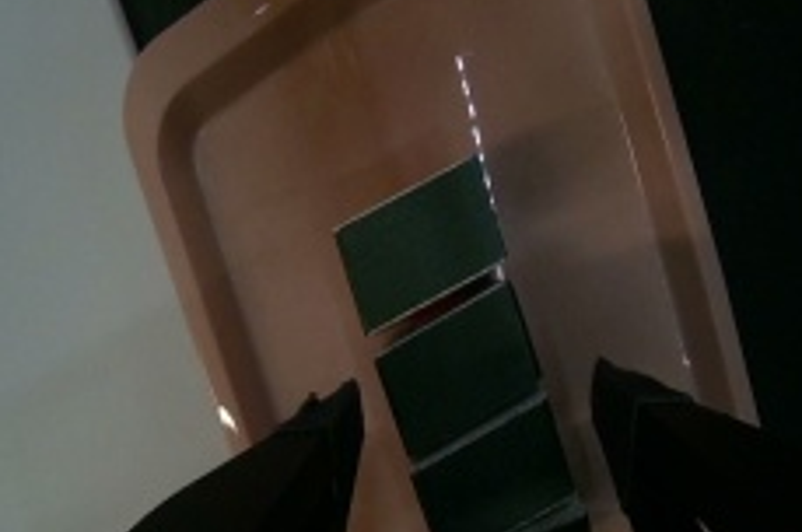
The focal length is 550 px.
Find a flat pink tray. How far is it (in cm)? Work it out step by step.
Pixel: (593, 103)
Edges: (222, 421), (724, 279)
Size in pixels = √((724 - 222)² + (421 - 279)²) = 522 px
Physical size ≈ 15.8 cm
Depth = focal length · physical size / size in pixels = 550 · 15.8 / 522 = 16.6 cm
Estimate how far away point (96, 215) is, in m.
0.168
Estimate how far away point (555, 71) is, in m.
0.176
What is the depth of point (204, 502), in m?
0.088
